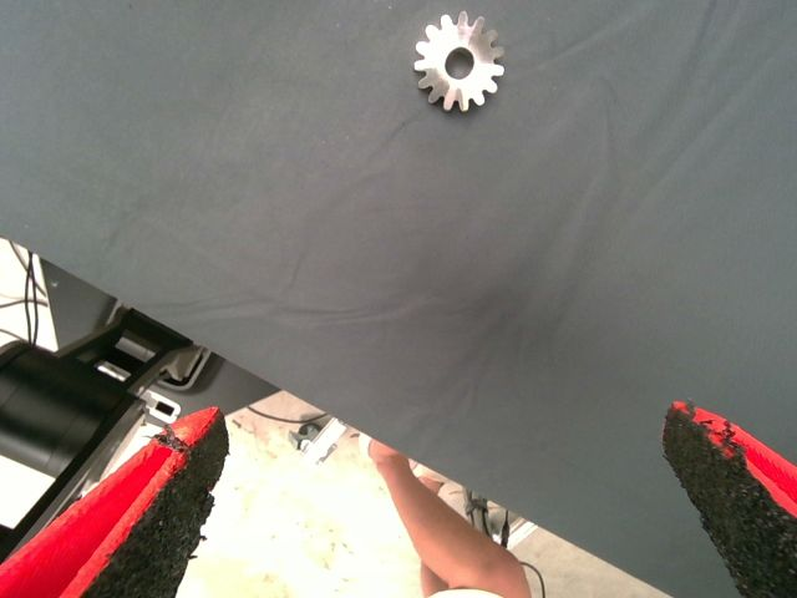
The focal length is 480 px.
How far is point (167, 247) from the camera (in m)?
0.32
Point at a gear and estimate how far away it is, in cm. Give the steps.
Position in the image: (461, 37)
Endpoints: (416, 61), (493, 61)
Span in pixels = 493 - 416 = 77 px
Physical span: about 4.3 cm
Distance from the camera = focal length * physical span / span in pixels = 480 * 4.3 / 77 = 26.8 cm
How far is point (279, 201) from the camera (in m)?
0.31
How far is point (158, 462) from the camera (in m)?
0.08
